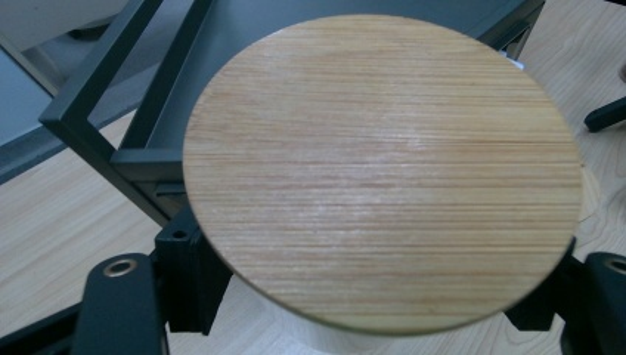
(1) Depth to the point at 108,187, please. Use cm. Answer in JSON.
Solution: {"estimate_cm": 31.7}
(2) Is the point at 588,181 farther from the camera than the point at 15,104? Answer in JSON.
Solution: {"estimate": false}
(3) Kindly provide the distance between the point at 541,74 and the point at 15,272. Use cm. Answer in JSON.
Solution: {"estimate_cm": 58.1}
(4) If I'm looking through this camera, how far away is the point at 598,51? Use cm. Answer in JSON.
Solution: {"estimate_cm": 40.7}
